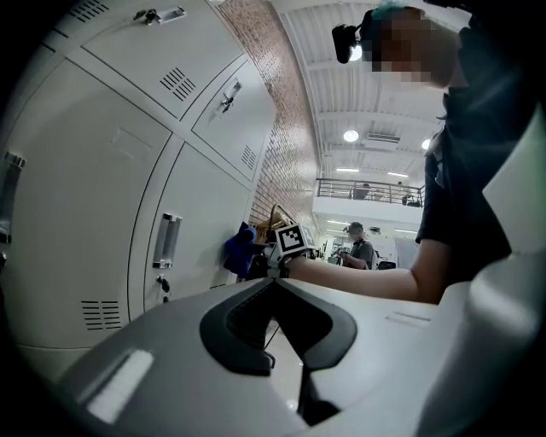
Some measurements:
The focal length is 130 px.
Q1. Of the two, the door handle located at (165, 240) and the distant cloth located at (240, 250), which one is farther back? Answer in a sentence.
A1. It's the distant cloth.

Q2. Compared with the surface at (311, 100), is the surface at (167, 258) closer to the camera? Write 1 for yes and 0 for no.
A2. 1

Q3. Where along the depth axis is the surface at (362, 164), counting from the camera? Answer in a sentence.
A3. The surface at (362, 164) sits about 4.651 m away.

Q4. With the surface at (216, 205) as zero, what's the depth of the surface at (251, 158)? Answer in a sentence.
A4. It's 0.113 m deeper.

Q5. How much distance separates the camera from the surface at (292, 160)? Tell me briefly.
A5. 2.160 m, roughly.

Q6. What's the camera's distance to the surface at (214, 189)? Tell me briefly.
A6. About 0.302 m from the camera.

